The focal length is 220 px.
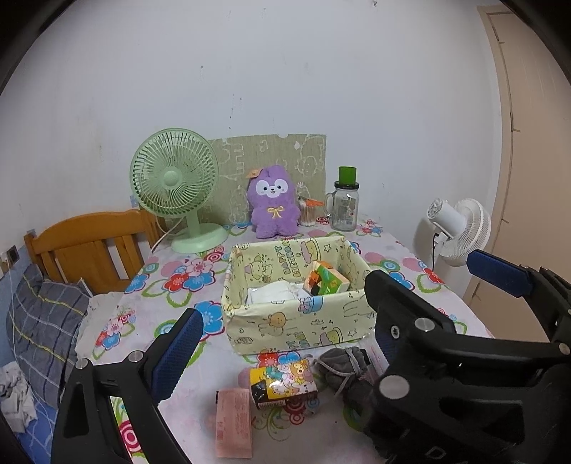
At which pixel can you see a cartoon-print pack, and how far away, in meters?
(282, 384), 0.220 meters

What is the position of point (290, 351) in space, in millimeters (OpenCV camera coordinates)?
(4, 142, 285)

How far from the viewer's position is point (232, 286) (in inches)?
11.04

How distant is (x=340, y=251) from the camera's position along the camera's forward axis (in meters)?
0.38

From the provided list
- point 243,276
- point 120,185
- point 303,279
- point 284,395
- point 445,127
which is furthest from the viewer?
point 445,127

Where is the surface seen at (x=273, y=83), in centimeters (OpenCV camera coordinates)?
(-4.5, -50.7, 53.1)

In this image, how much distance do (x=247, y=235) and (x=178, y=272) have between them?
9.31 inches

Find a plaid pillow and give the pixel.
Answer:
[46, 325]

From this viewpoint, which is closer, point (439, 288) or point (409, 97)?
point (439, 288)

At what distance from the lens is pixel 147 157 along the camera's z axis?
38.4 cm

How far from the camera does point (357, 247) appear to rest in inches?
21.57

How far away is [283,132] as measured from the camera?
2.018 ft

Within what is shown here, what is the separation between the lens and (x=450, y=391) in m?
0.04

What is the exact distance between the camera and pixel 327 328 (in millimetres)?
264

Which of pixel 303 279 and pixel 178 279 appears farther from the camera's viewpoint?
pixel 178 279

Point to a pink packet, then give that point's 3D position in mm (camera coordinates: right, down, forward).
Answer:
[234, 421], at (-59, 190, 183)

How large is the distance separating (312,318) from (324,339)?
1.98 inches

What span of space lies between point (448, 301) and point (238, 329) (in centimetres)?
38.9

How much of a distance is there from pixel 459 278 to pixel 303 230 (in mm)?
1144

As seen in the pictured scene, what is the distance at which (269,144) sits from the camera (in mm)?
628
